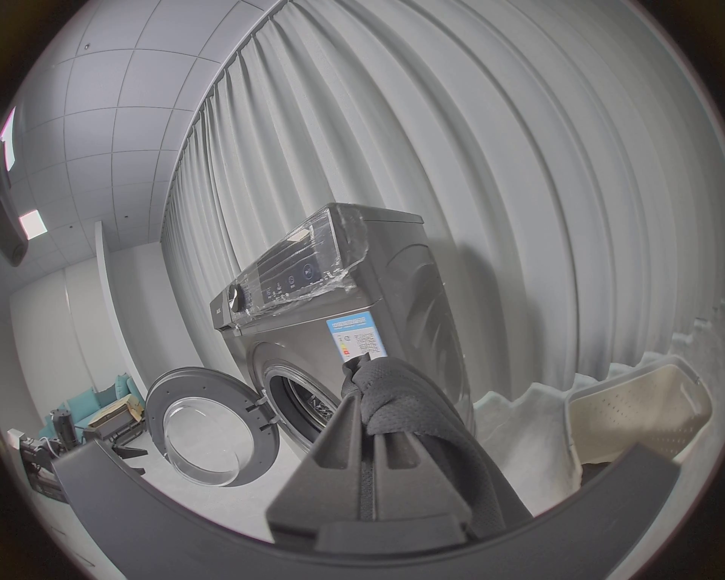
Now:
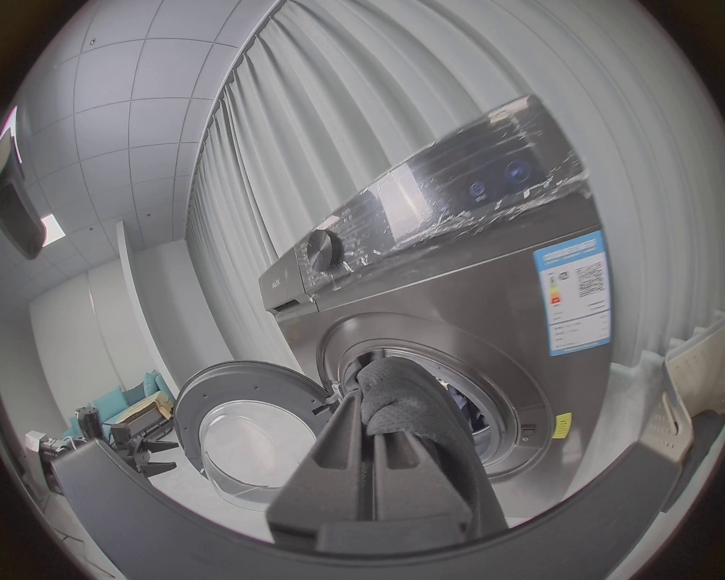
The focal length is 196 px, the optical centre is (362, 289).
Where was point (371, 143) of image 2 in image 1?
[319, 176]
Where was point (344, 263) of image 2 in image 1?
[246, 309]
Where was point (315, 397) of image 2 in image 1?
[247, 398]
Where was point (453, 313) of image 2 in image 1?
[299, 350]
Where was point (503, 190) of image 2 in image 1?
[301, 284]
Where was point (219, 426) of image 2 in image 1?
[178, 416]
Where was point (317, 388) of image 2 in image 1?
[251, 392]
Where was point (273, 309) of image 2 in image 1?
[218, 329]
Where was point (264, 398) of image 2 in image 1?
[210, 396]
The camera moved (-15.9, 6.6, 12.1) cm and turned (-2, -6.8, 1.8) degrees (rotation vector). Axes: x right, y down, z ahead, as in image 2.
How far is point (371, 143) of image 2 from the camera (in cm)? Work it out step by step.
In image 1: (319, 176)
Lens distortion: too large to triangulate
Estimated depth ≈ 70.8 cm
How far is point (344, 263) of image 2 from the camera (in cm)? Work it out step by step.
In image 1: (246, 309)
Lens distortion: too large to triangulate
Estimated depth ≈ 24.9 cm
